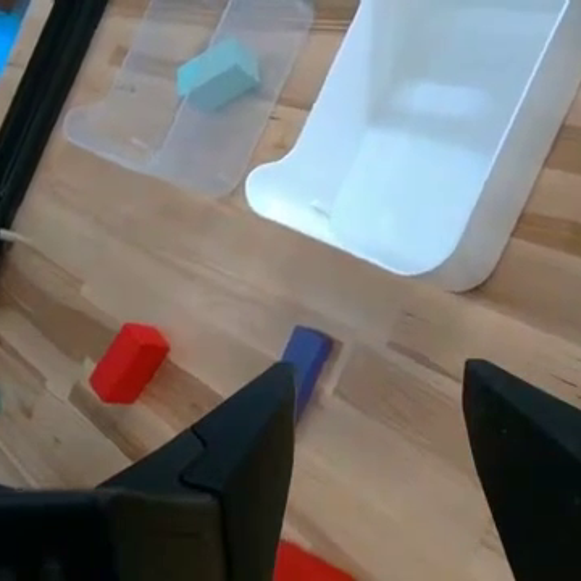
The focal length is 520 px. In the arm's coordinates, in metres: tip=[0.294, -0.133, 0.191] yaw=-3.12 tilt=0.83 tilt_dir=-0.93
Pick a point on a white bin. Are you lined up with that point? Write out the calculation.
White bin: pixel (402, 178)
Where the gripper would land, going straight down: (560, 419)
Gap right in the picture ≈ -0.079 m
Gap up in the picture ≈ 0.157 m
Picture right, in the arm's axes = (cos(yaw), sin(yaw)) = (cos(-3.12), sin(-3.12)) = (-1.000, -0.022)
Picture up, in the arm's axes = (-sin(yaw), cos(yaw)) = (0.022, -1.000)
Move = gap right · picture right + gap up · picture up = -0.079 · (-1.000, -0.022) + 0.157 · (0.022, -1.000) = (0.082, -0.155) m
Target = tip + move = (0.294, -0.133) + (0.082, -0.155) = (0.376, -0.288) m
Length of the move = √(0.082² + (-0.155)²) = 0.175 m
Lined up (within 0.02 m)? 0.175 ≥ 0.02, so no
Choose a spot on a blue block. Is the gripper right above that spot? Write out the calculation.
Blue block: pixel (217, 78)
Where the gripper would land, going straight down: (560, 419)
Gap right in the picture ≈ -0.212 m
Gap up in the picture ≈ 0.264 m
Picture right, in the arm's axes = (cos(yaw), sin(yaw)) = (cos(-3.12), sin(-3.12)) = (-1.000, -0.022)
Picture up, in the arm's axes = (-sin(yaw), cos(yaw)) = (0.022, -1.000)
Move = gap right · picture right + gap up · picture up = -0.212 · (-1.000, -0.022) + 0.264 · (0.022, -1.000) = (0.218, -0.259) m
Target = tip + move = (0.294, -0.133) + (0.218, -0.259) = (0.512, -0.392) m
Length of the move = √(0.218² + (-0.259)²) = 0.339 m
Lined up (within 0.02 m)? 0.339 ≥ 0.02, so no
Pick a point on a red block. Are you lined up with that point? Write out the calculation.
Red block: pixel (137, 352)
Where the gripper would land, going straight down: (560, 419)
Gap right in the picture ≈ -0.293 m
Gap up in the picture ≈ 0.056 m
Picture right, in the arm's axes = (cos(yaw), sin(yaw)) = (cos(-3.12), sin(-3.12)) = (-1.000, -0.022)
Picture up, in the arm's axes = (-sin(yaw), cos(yaw)) = (0.022, -1.000)
Move = gap right · picture right + gap up · picture up = -0.293 · (-1.000, -0.022) + 0.056 · (0.022, -1.000) = (0.294, -0.050) m
Target = tip + move = (0.294, -0.133) + (0.294, -0.050) = (0.588, -0.183) m
Length of the move = √(0.294² + (-0.050)²) = 0.298 m
Lined up (within 0.02 m)? 0.298 ≥ 0.02, so no
